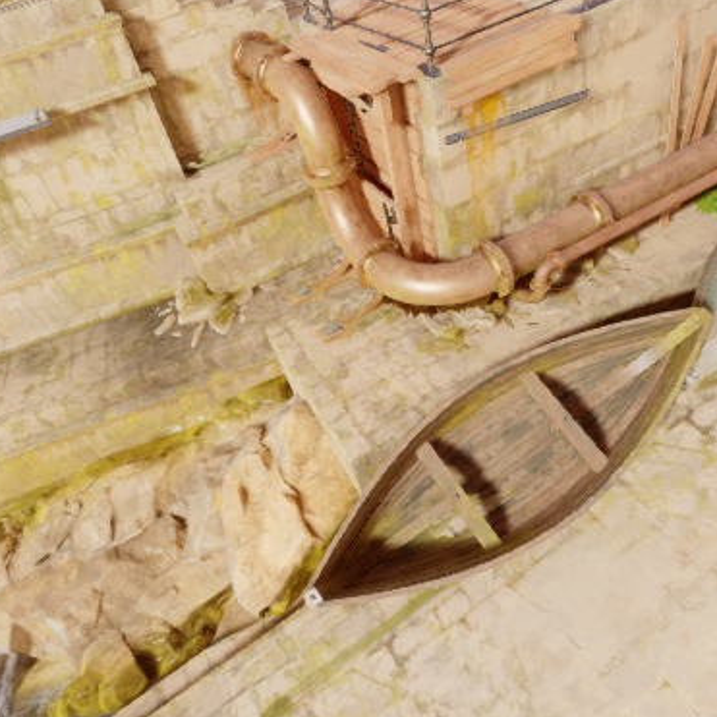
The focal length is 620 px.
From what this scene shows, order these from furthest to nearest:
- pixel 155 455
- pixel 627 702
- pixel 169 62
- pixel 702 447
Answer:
pixel 155 455, pixel 169 62, pixel 702 447, pixel 627 702

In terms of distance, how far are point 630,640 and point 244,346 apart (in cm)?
605

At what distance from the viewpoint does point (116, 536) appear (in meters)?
9.06

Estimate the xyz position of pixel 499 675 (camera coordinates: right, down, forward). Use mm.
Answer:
(1441, 3265, 6741)

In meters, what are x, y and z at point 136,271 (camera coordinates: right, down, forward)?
(-3.64, -1.44, 9.82)

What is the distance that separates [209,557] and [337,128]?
6.24 metres

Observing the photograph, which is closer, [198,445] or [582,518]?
[582,518]

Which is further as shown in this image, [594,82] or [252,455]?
[252,455]

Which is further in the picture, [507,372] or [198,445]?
[198,445]

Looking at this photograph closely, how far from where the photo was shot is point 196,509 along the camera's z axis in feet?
29.9

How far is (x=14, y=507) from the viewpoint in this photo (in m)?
9.59

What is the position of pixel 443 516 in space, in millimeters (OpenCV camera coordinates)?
(1024, 1927, 7846)

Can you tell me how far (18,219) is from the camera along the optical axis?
889 centimetres

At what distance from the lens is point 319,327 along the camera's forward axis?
9.02m

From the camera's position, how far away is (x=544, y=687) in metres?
6.57

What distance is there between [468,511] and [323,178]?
4454 millimetres

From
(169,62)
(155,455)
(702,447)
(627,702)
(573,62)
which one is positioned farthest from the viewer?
(155,455)

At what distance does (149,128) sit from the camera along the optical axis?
340 inches

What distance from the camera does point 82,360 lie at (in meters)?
9.50

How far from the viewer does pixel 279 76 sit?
24.8 feet

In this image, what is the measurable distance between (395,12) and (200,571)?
26.7 ft

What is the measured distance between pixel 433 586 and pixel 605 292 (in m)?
4.45

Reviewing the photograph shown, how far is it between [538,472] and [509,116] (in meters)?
4.26
